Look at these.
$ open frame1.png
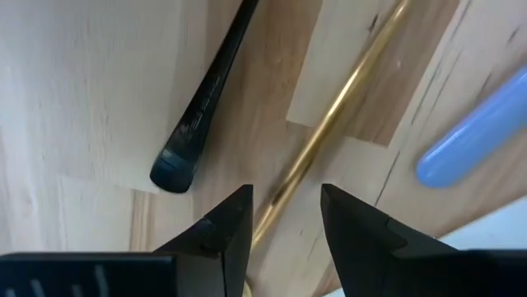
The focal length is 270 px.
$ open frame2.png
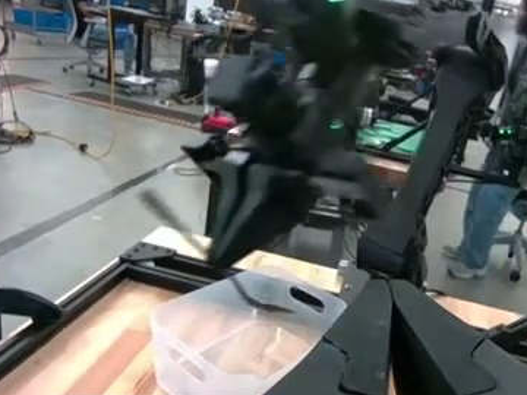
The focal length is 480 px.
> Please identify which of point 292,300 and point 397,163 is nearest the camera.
Point 292,300
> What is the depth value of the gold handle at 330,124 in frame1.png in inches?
4.0 inches
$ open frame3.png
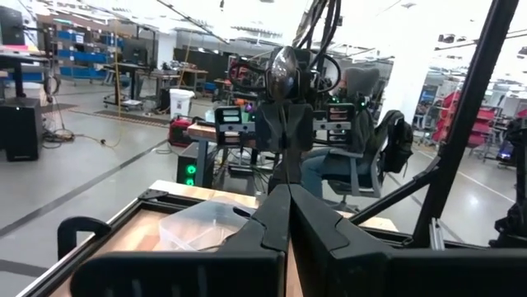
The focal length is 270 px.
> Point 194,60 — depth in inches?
203.6 inches
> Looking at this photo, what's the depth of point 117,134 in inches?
165.4 inches
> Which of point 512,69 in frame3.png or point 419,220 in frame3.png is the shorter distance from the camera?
Point 419,220 in frame3.png
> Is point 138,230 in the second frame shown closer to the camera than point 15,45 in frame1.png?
No
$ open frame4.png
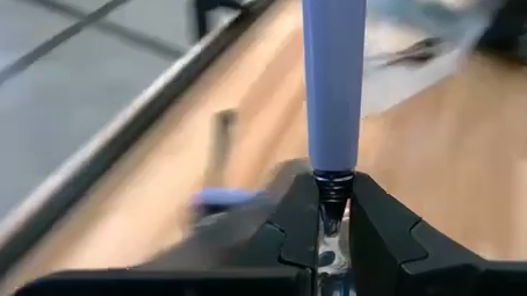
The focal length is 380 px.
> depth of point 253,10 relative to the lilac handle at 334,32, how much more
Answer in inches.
18.7 inches
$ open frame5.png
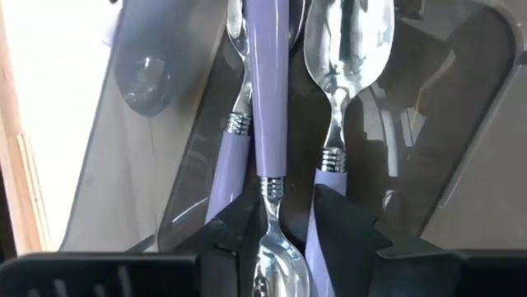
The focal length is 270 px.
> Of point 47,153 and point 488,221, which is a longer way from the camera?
Point 47,153
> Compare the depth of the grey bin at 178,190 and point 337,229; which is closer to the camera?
Point 337,229
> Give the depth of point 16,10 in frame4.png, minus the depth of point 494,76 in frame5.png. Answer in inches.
77.2 inches
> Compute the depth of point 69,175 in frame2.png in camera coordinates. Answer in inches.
139.6 inches
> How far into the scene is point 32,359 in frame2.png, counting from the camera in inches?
21.4 inches
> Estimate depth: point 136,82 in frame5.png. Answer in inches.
5.6 inches
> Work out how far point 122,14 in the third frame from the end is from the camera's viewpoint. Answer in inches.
193.5 inches
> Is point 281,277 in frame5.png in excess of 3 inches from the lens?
Yes
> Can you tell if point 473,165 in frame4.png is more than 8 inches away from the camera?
Yes
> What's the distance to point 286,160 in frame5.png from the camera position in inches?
4.3 inches
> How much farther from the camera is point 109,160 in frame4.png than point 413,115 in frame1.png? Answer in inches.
12.1 inches
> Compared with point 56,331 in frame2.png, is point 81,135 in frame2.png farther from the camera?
Yes
